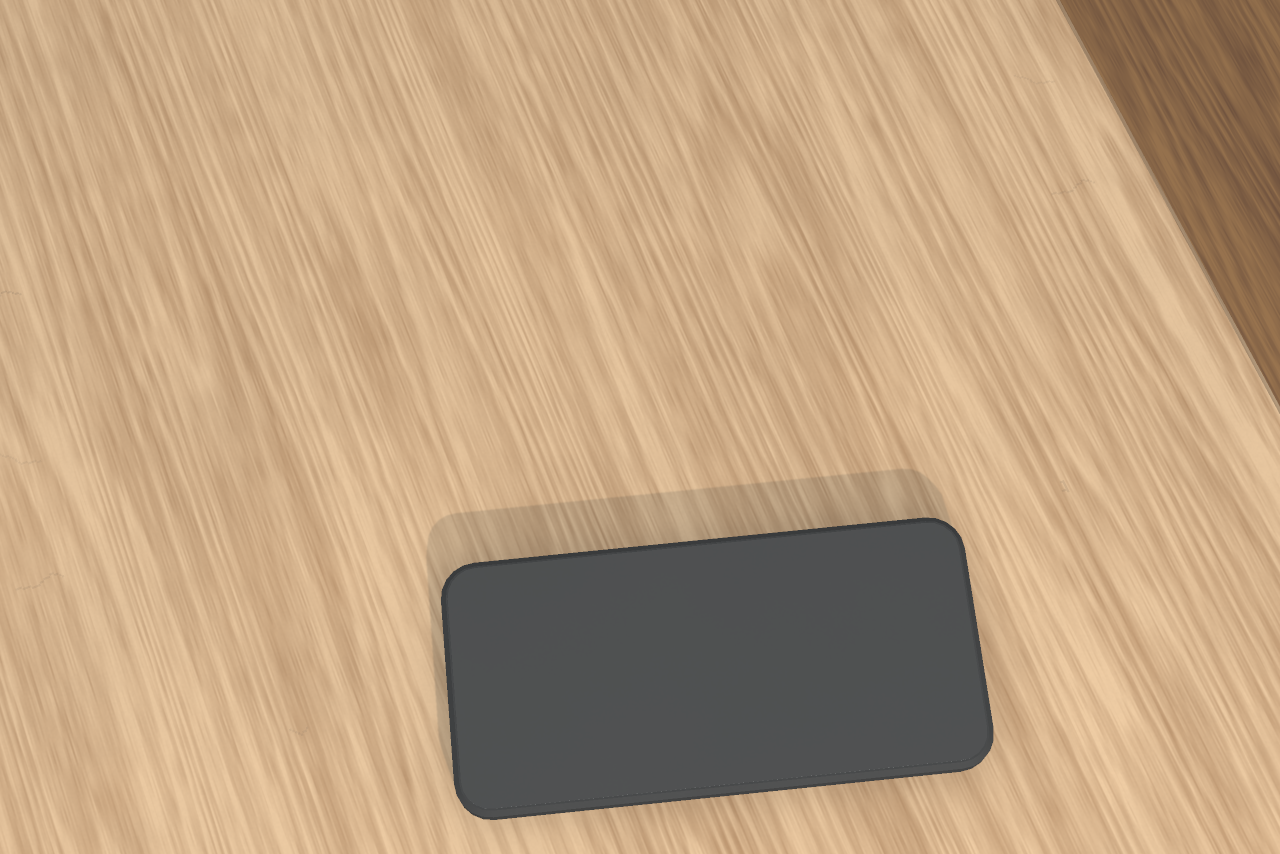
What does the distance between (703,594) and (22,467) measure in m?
0.195

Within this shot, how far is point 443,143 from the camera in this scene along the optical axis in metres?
0.603

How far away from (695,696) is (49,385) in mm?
205

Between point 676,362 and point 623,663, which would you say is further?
point 676,362

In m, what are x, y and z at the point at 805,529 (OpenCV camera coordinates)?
(0.045, 0.028, 0.556)

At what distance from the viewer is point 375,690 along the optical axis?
1.801ft

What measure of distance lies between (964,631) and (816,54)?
18.3 centimetres

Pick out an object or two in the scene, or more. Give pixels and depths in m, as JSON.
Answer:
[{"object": "phone", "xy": [713, 668], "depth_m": 0.542}]

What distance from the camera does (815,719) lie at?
53.7cm

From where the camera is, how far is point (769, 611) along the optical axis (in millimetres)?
547

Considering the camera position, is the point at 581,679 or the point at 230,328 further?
the point at 230,328

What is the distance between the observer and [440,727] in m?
0.546

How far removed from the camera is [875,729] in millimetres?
536

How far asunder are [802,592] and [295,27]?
232 mm

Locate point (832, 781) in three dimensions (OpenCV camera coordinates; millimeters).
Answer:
(51, 93, 533)

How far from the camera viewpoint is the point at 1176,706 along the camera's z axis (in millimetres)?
546

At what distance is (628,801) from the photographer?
0.532 metres
